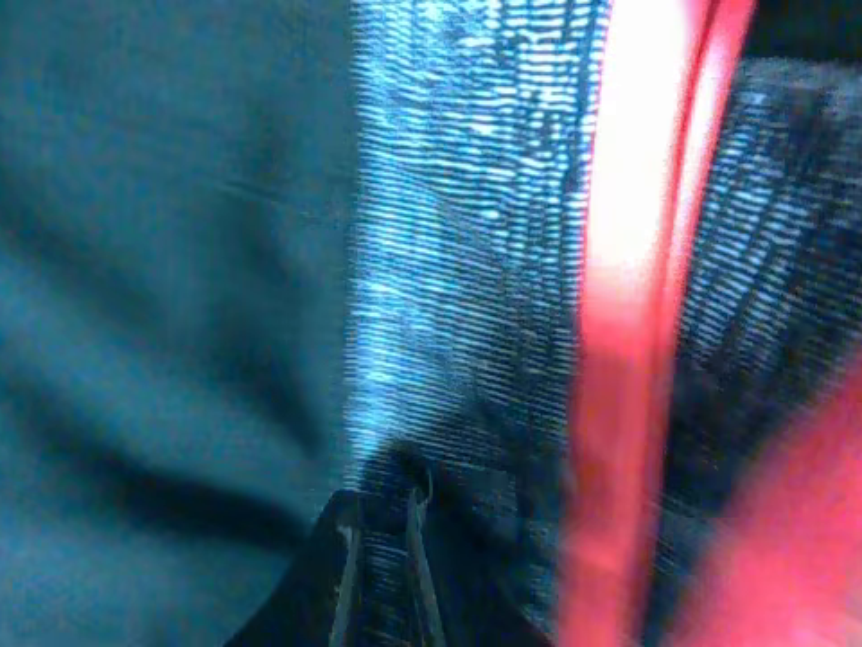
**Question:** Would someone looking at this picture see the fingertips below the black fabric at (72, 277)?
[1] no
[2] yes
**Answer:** [2]

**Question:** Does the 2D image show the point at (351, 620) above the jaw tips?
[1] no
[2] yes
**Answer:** [1]

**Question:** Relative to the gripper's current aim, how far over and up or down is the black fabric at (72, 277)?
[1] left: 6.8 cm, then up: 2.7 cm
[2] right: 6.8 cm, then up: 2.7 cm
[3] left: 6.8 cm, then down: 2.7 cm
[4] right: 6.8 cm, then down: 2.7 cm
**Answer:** [1]

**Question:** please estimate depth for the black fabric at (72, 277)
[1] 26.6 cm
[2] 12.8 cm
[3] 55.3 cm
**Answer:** [2]

